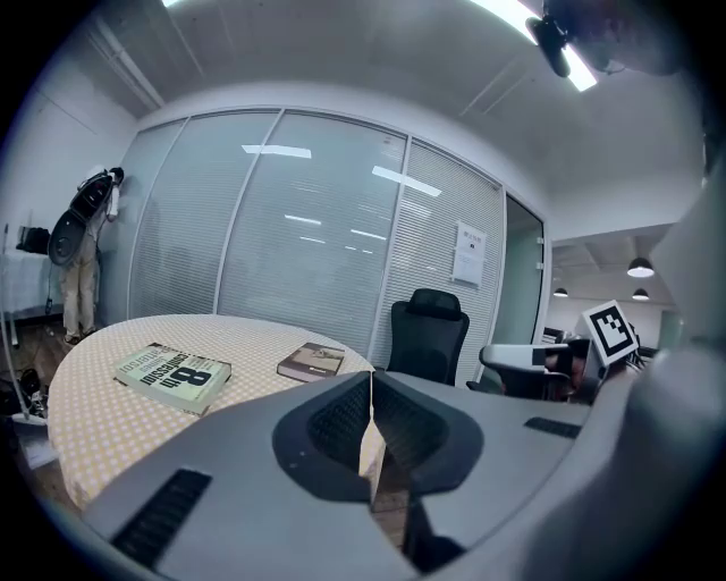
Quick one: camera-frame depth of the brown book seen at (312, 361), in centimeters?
50.8cm

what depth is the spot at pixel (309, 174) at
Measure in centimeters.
102.0cm

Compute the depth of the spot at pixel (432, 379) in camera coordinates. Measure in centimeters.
95.8cm

